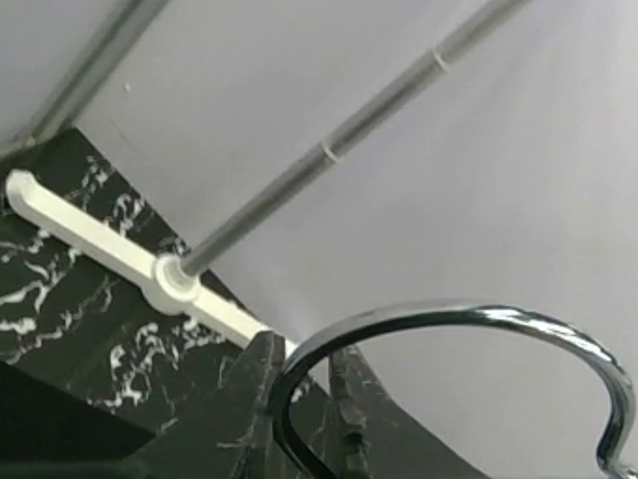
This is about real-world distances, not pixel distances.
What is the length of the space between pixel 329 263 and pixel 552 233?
9.29 inches

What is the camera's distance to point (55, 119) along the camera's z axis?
31.26 inches

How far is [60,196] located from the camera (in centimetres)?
75.1

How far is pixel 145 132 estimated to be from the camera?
80.0 centimetres

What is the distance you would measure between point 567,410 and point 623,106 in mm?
341

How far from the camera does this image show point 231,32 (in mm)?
717

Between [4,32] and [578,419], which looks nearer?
[4,32]

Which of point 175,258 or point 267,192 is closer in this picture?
point 267,192

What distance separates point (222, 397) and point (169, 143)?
2.342 feet

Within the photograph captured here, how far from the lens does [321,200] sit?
2.516ft

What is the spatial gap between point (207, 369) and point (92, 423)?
16.4 centimetres

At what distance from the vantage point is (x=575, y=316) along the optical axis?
0.728 metres

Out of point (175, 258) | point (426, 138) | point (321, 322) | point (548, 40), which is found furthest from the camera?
point (321, 322)

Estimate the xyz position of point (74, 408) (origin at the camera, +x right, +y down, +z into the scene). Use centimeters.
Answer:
(-20.4, 14.1, 60.5)

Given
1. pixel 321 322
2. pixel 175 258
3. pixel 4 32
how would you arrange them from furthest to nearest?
1. pixel 321 322
2. pixel 175 258
3. pixel 4 32

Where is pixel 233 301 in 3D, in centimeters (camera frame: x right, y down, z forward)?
(-9.8, 7.1, 84.0)

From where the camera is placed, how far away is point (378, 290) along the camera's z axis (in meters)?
0.791

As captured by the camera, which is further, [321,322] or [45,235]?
[321,322]

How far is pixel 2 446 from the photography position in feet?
1.773

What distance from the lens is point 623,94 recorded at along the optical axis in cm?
62.5

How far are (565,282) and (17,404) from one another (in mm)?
509

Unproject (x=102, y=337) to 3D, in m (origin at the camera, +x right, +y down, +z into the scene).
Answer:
(-0.203, 0.092, 0.684)

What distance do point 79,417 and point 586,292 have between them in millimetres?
484
